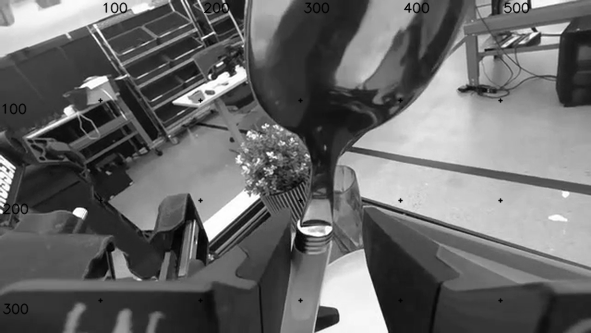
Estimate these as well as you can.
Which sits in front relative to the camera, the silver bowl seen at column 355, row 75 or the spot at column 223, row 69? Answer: the silver bowl seen at column 355, row 75
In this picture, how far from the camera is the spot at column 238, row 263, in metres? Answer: 0.07m
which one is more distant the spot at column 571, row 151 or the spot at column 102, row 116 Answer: the spot at column 102, row 116
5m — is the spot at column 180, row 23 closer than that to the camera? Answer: yes
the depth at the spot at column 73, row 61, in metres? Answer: 3.60m
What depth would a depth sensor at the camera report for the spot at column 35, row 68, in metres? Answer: 3.44m
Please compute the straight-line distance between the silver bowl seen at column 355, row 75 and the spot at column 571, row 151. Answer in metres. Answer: 2.04m
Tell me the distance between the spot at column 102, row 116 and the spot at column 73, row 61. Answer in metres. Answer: 0.73m
